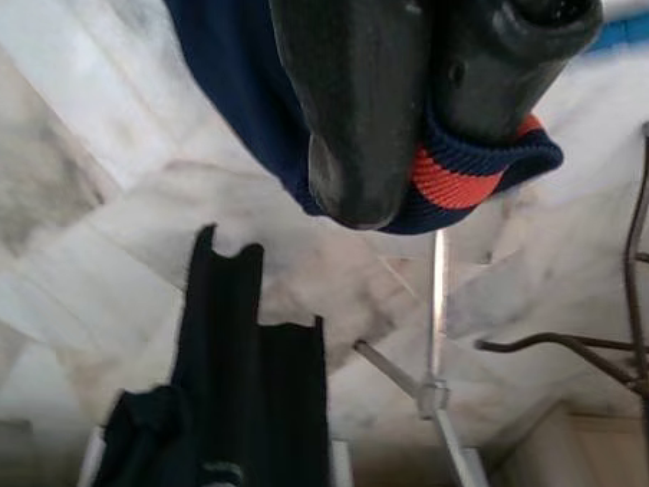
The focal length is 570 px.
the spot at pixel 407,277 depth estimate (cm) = 114.9
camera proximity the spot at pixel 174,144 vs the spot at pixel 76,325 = spot at pixel 174,144
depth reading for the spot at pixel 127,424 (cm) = 59.2
